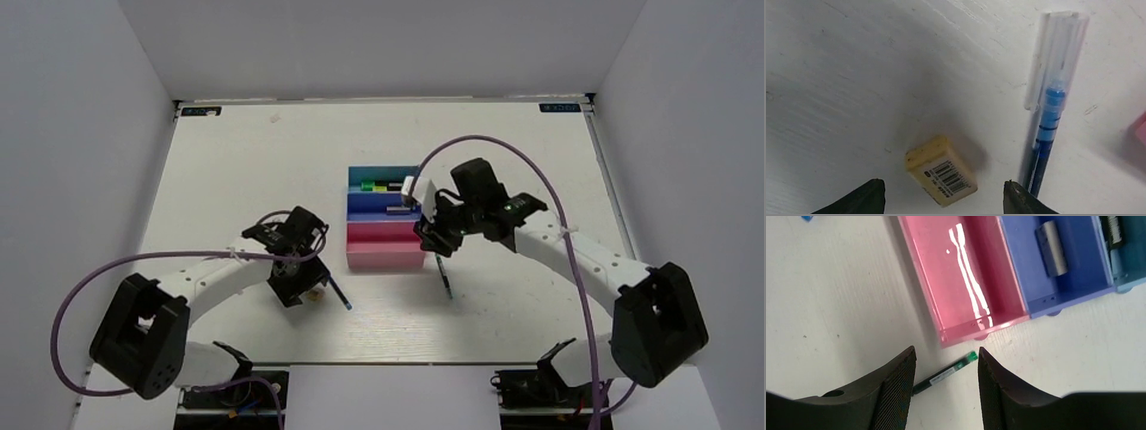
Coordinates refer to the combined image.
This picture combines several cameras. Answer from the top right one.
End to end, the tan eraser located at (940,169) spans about 34 millimetres.
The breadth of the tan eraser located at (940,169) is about 23 millimetres.
